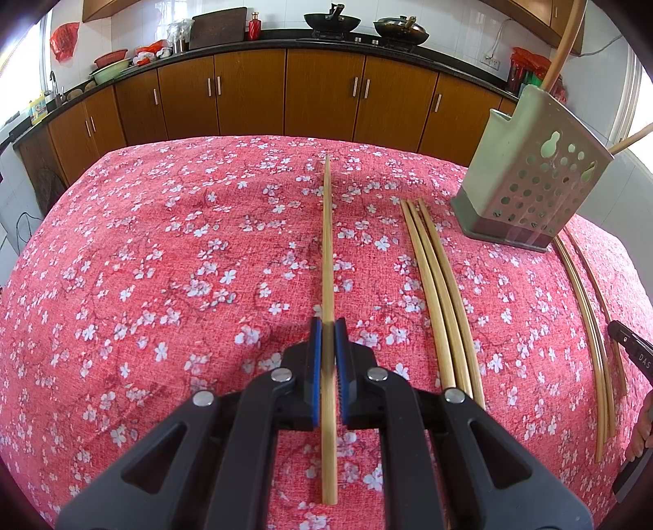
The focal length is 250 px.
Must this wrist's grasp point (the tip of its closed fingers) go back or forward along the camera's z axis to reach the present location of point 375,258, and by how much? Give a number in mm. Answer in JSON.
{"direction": "forward", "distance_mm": 34}

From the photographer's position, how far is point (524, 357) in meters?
0.12

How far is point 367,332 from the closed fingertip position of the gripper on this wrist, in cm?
2.3

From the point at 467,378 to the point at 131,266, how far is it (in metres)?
0.23

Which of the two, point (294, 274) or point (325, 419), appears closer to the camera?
point (325, 419)

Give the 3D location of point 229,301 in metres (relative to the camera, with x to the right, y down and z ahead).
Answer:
(-0.054, 0.020, 0.133)

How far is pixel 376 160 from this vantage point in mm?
253

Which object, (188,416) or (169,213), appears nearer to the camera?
(188,416)

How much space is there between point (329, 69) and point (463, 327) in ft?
4.18

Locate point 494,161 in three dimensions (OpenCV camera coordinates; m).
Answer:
(0.133, -0.082, 0.150)

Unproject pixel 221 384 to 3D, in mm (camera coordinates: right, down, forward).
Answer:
(-50, 57, 104)

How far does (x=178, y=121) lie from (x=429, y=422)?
1.65 m

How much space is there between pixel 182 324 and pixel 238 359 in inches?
1.54

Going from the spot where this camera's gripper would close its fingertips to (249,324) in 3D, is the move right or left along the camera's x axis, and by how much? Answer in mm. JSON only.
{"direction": "left", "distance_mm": 39}

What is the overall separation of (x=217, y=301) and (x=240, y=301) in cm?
1.4

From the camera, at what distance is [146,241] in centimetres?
15.4

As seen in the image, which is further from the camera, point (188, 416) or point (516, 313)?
point (516, 313)

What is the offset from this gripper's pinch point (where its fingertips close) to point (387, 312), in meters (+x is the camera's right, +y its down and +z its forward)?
(0.036, -0.009, 0.009)

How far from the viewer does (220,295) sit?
0.14 m

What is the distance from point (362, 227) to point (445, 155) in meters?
1.42

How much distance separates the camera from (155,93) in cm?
94.0

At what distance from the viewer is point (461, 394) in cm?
6.1

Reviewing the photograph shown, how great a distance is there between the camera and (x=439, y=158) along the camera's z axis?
1280mm

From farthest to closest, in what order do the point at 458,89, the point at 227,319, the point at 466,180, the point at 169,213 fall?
the point at 458,89
the point at 466,180
the point at 169,213
the point at 227,319

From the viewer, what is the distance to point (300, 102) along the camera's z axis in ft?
3.56

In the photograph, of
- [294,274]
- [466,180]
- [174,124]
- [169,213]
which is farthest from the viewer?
[174,124]

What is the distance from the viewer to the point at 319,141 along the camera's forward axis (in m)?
0.27
